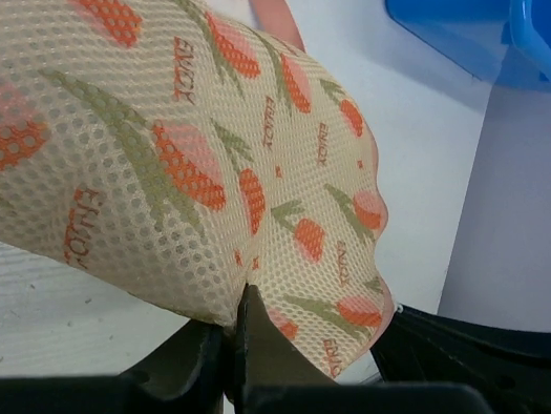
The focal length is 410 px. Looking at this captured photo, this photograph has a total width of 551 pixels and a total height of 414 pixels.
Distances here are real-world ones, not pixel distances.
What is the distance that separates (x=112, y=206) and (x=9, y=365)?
0.566 feet

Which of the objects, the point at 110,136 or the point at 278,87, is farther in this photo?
the point at 278,87

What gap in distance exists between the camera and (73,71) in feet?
0.297

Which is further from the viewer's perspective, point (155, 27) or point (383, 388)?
point (155, 27)

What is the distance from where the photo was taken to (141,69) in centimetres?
10.2

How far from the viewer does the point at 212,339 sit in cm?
9.1

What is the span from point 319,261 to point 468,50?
13.89 inches

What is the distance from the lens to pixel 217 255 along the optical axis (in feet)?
0.343

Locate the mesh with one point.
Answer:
(237, 305)

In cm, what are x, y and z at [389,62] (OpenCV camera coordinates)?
(11.3, -14.2, 41.0)

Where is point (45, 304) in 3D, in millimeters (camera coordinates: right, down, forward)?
(-123, 52, 213)

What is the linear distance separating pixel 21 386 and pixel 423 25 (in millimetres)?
418

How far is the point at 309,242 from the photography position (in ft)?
0.603

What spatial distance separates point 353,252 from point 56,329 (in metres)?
0.167

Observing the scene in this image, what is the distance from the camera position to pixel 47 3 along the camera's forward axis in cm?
9.1

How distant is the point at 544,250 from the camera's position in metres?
0.644

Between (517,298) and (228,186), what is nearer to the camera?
(228,186)

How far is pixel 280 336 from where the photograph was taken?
94 mm
